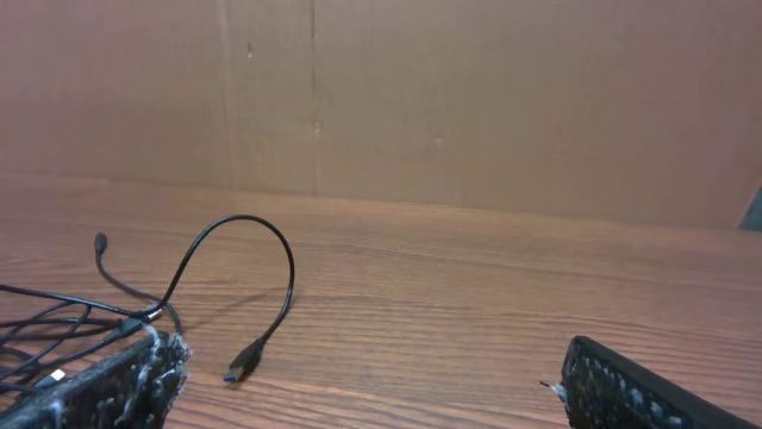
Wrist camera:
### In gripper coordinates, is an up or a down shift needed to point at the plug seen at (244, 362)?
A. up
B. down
B.

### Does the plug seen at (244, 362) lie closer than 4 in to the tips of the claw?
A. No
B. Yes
A.

